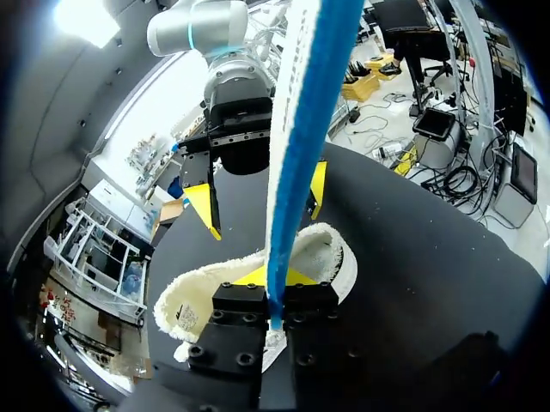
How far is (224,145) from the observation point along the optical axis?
167 millimetres

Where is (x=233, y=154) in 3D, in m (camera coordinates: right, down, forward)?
(-0.048, -0.052, 0.191)

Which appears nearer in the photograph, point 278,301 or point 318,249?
point 278,301

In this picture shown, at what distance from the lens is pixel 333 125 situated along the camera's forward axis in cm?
156.4

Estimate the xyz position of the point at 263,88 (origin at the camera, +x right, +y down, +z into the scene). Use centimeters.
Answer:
(-1.4, -12.1, 16.8)

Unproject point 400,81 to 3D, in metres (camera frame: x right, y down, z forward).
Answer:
(1.523, -1.480, 1.484)

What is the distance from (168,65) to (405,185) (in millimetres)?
5041

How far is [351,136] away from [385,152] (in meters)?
0.456

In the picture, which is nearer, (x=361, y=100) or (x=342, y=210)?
(x=342, y=210)

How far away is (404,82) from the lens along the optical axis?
4.695 feet

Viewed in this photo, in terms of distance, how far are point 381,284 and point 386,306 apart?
24mm

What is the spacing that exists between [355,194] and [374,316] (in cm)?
14.9

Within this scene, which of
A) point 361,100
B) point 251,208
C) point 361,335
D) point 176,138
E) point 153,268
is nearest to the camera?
point 361,335

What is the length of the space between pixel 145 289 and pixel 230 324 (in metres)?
3.522

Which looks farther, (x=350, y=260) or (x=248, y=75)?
(x=248, y=75)

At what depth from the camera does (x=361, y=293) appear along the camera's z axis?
0.482 ft

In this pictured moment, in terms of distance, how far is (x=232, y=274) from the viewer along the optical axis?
15.3cm

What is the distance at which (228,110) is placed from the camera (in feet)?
0.511

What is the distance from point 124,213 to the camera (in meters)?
2.901

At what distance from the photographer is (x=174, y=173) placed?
3.906 meters

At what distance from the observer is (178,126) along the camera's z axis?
12.105ft

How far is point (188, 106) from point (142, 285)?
3996 millimetres

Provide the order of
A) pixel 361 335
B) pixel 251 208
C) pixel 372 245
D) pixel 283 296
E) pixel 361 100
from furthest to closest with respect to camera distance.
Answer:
pixel 361 100
pixel 251 208
pixel 372 245
pixel 361 335
pixel 283 296
